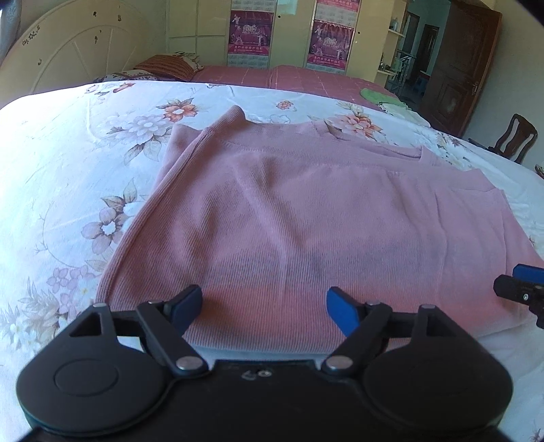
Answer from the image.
For this image, is the camera closer to the spot at (101,310) or not, when compared with the spot at (327,59)? -> yep
How do the spot at (443,81) and the spot at (153,345) compare, which is closer to the camera? -> the spot at (153,345)
Which one is deeper in the image, the spot at (393,98) or the spot at (294,175)? -> the spot at (393,98)
How far does the camera sit from the spot at (259,30)? -> around 1.75 metres
